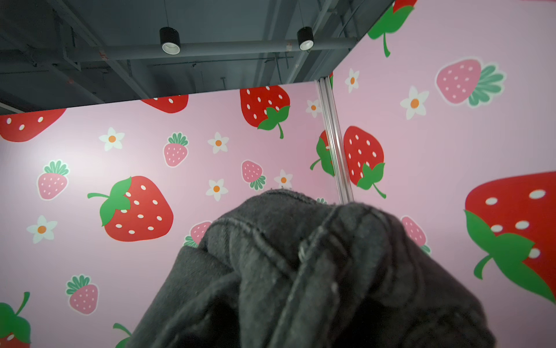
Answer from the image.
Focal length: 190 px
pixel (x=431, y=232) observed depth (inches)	16.4
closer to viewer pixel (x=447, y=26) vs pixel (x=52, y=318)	pixel (x=447, y=26)
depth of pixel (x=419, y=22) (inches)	14.9
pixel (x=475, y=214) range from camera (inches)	13.2
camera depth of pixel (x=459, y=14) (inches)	12.5
